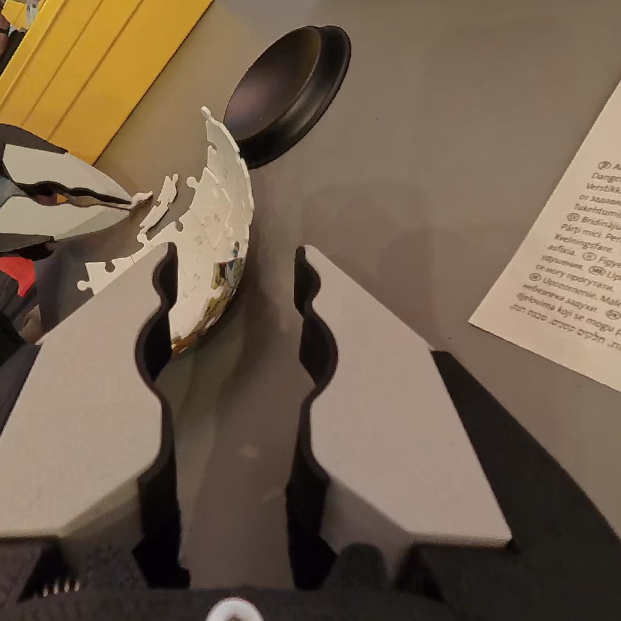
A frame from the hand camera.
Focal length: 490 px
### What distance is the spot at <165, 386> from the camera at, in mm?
approximately 237 mm

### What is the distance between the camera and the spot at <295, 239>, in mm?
approximately 219 mm

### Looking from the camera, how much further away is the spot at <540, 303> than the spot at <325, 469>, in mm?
approximately 70 mm

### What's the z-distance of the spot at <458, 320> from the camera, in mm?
approximately 155 mm

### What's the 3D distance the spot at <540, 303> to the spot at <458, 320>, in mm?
approximately 22 mm

